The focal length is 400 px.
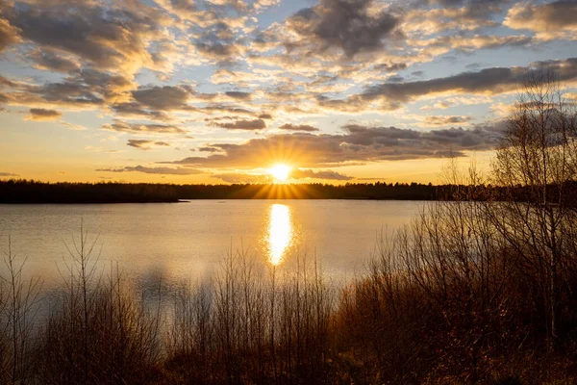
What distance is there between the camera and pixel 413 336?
15008mm

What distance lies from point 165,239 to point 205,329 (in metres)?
35.5

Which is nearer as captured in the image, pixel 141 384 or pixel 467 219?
pixel 141 384

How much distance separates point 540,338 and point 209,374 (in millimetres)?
12442

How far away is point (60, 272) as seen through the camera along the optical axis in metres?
24.4

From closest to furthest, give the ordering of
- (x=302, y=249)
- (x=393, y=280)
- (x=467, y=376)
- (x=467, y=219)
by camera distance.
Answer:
(x=467, y=376) → (x=467, y=219) → (x=393, y=280) → (x=302, y=249)

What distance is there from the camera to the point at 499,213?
17.2 metres

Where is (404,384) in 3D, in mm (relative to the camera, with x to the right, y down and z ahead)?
(3253, 5385, 11281)

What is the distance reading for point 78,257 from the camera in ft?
106

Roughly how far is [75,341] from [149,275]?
1589 cm

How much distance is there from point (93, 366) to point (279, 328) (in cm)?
776

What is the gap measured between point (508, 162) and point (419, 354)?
9.01 metres

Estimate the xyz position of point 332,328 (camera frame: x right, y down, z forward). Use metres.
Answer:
(1.79, 5.57, 16.44)

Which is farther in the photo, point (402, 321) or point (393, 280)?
point (393, 280)

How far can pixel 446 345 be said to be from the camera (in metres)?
13.0

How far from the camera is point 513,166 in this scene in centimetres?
1708

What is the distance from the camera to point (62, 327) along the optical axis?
519 inches

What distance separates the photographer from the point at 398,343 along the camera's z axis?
12055mm

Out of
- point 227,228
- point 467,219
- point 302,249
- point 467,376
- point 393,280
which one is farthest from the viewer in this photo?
point 227,228

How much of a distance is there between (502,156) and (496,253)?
480 centimetres

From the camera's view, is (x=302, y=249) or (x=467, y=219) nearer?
(x=467, y=219)

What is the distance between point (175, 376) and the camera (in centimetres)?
1252

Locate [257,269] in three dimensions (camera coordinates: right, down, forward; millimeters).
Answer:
(-2173, 5381, 27938)
